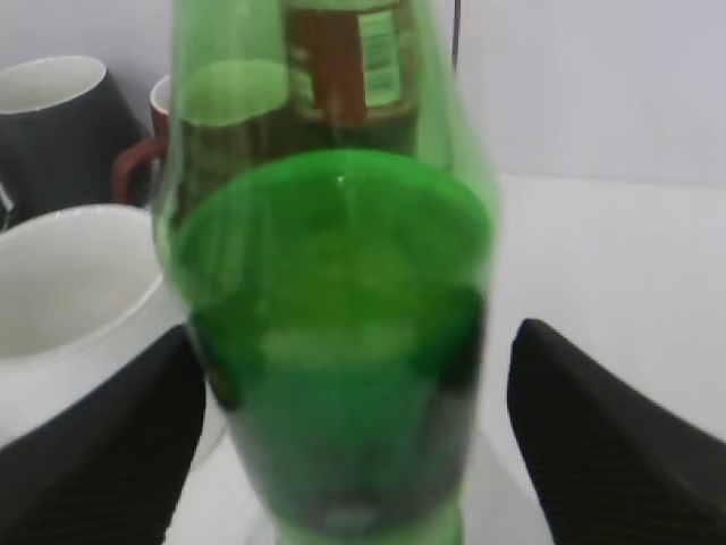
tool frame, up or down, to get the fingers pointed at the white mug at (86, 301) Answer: Down
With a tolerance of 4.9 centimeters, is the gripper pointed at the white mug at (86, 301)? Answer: No
